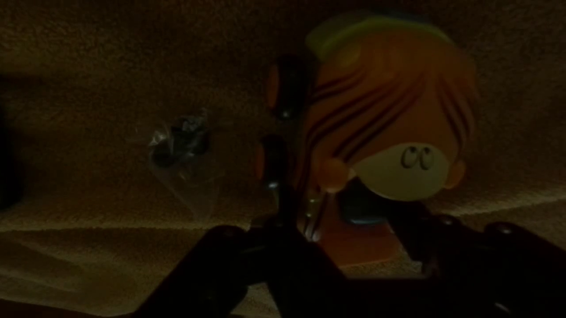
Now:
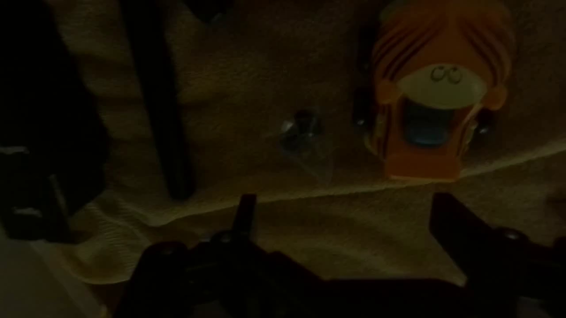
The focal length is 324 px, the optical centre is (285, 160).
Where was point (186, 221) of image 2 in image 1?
[12, 233]
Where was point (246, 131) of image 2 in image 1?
[103, 131]
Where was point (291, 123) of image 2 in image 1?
[165, 135]
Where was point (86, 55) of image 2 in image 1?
out of view
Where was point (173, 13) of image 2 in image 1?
out of view
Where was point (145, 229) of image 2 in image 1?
out of view
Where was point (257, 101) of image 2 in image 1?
[119, 93]
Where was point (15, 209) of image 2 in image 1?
out of view
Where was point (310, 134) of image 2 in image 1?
[192, 151]
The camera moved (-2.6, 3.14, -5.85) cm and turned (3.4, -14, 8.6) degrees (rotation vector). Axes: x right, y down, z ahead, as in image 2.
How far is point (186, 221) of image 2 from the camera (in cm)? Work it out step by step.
Same point in image 1: (12, 233)
Lens distortion: small
Without the rotation = (12, 233) rotated by (-3.4, 14, -8.6) degrees = (135, 271)
Parallax in x = 135 - 186 = -51 px
Pixels from centre = 135 - 285 = -150 px
Depth = (focal length * move right - pixels from centre * move ahead) / parallax = (324 * (-2.6) - (-150) * (-5.85)) / (-51) = (-842.4 - 877.5) / (-51) = -1719.9 / (-51) = 33.7 cm
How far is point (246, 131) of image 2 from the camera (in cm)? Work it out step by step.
Same point in image 1: (103, 131)
Lens distortion: small
Without the rotation = (103, 131) rotated by (-3.4, 14, -8.6) degrees = (196, 171)
Parallax in x = 196 - 246 = -50 px
Pixels from centre = 196 - 285 = -89 px
Depth = (focal length * move right - pixels from centre * move ahead) / parallax = (324 * (-2.6) - (-89) * (-5.85)) / (-50) = (-842.4 - 520.65) / (-50) = -1363.05 / (-50) = 27.3 cm
